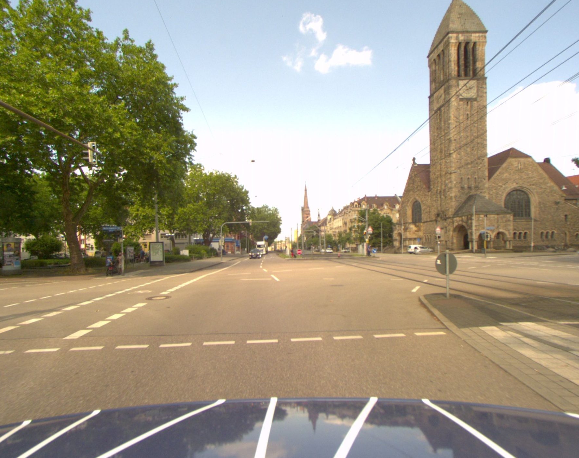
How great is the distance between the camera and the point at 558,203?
6045 cm

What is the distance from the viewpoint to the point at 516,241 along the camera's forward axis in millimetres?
59430

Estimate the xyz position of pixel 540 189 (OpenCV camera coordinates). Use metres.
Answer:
(48.17, -7.41, 60.41)

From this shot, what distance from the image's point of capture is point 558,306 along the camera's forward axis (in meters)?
7.67

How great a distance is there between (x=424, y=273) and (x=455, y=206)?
4778cm

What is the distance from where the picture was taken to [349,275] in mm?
16014

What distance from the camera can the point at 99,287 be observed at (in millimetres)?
13310

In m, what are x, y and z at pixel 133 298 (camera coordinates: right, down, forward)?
(-5.54, 2.43, 9.97)

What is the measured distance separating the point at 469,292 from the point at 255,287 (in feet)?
24.9

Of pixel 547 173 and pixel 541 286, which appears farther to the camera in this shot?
pixel 547 173

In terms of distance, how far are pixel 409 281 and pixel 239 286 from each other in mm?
7269

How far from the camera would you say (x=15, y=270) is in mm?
20479

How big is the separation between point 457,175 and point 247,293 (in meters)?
58.7

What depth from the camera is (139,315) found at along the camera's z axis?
287 inches

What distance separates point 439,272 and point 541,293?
14.5 ft

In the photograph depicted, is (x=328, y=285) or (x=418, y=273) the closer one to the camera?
(x=328, y=285)

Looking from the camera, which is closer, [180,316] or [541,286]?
[180,316]

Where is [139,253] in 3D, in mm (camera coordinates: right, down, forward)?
(-20338, 3348, 38633)

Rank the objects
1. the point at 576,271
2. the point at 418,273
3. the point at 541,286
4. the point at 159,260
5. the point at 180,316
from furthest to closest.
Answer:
the point at 159,260 > the point at 576,271 > the point at 418,273 > the point at 541,286 > the point at 180,316

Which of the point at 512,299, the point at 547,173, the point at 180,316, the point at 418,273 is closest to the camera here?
the point at 180,316

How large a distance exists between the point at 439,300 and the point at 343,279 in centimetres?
644

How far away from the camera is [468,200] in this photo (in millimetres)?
56156

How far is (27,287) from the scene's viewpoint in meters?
14.0
